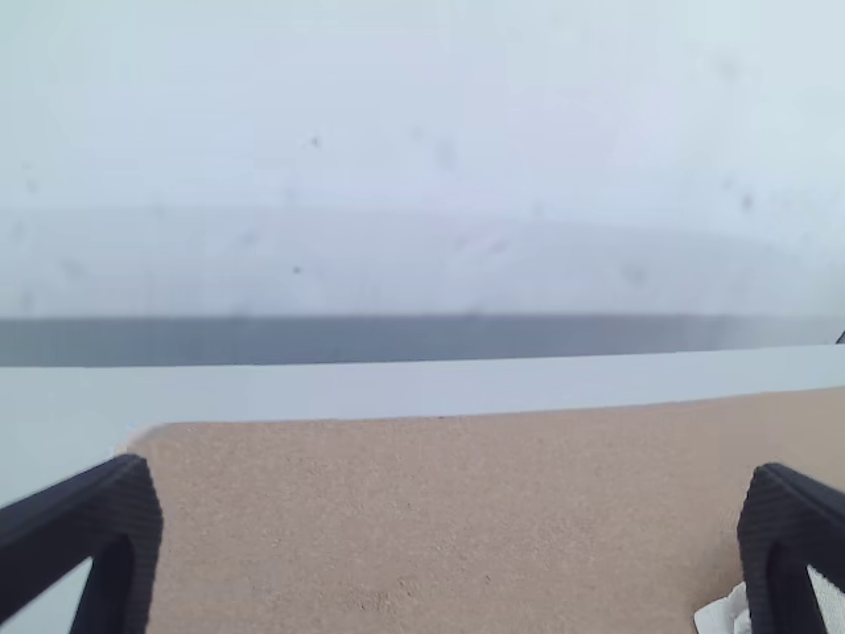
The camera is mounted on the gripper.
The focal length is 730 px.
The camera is 31.3 centimeters above the table.
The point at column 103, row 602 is 22.5 centimeters above the table.
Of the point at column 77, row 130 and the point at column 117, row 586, the point at column 77, row 130 is lower.
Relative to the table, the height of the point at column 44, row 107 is 6.6 centimeters.
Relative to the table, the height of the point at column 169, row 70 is 9.7 centimeters.
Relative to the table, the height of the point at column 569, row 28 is 17.6 centimeters.
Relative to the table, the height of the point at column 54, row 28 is 14.5 centimeters.
